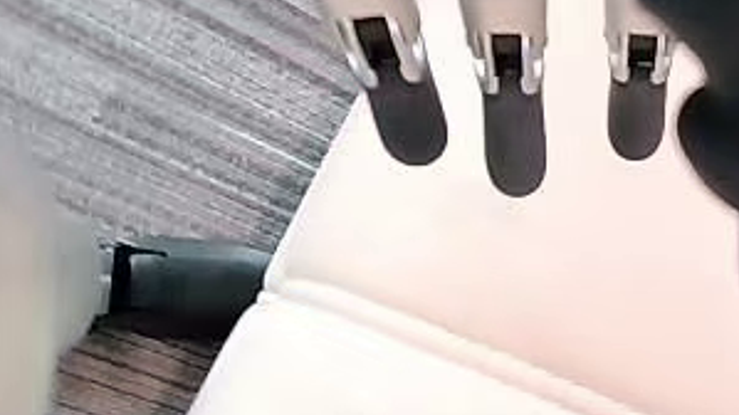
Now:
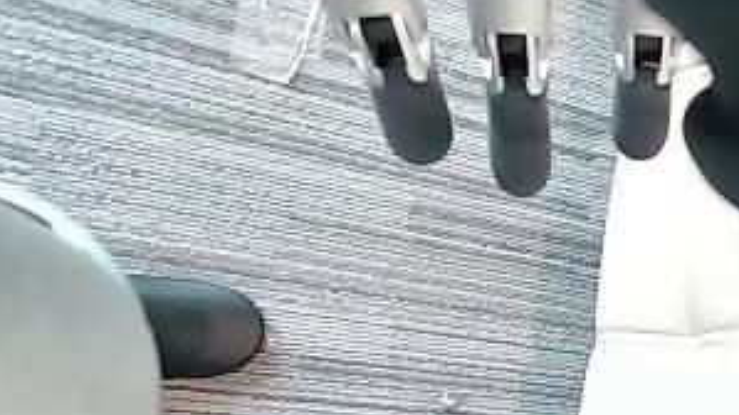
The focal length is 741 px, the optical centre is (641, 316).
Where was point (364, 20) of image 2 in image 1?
on the gripper
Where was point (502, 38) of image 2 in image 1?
on the gripper
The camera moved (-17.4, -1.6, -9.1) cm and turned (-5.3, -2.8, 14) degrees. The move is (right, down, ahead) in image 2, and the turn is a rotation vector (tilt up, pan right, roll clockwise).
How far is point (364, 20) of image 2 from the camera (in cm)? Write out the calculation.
Same point in image 1: it moves with the camera, so can't triangulate
Depth: about 13.3 cm
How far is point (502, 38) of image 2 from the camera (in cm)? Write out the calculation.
Same point in image 1: it moves with the camera, so can't triangulate
Depth: about 15.8 cm
